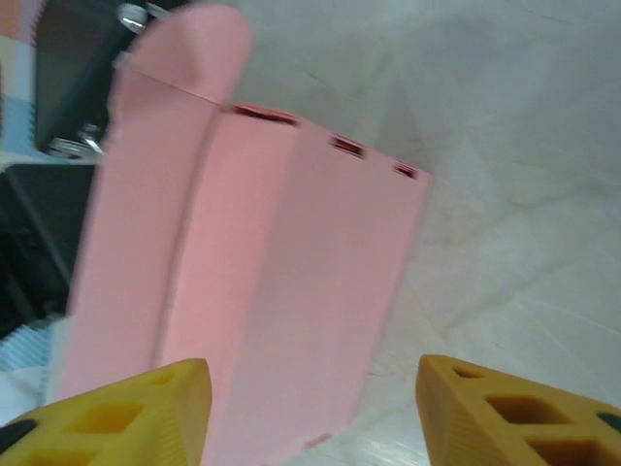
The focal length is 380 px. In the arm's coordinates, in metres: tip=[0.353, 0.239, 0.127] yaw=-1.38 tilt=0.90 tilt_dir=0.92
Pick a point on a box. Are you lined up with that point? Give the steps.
Box: at (262, 272)
Going straight down, the gripper lands at: (469, 337)
Gap right in the image ~ -0.035 m
Gap up in the image ~ 0.028 m
Image right, in the arm's axes = (cos(yaw), sin(yaw)) = (cos(-1.38), sin(-1.38)) = (0.190, -0.982)
Image up, in the arm's axes = (-sin(yaw), cos(yaw)) = (0.982, 0.190)
Move = gap right * image right + gap up * image up = -0.035 * (0.190, -0.982) + 0.028 * (0.982, 0.190) = (0.021, 0.040) m
Goal = tip + move = (0.353, 0.239) + (0.021, 0.040) = (0.374, 0.279) m
Distance to move = sqrt(0.021**2 + 0.040**2) = 0.045 m
Lined up (within 0.02 m)? 0.045 >= 0.02, so no
